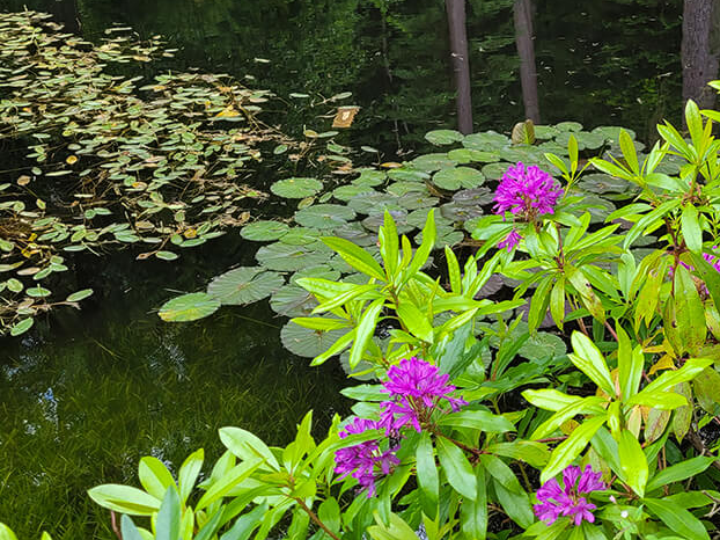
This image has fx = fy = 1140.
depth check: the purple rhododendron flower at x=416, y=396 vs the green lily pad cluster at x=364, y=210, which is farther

green lily pad cluster

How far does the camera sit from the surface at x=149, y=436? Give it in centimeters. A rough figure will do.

229

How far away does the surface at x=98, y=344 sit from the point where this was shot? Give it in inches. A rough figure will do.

101

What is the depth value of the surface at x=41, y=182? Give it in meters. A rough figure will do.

3.21

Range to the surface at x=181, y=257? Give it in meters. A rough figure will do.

2.87

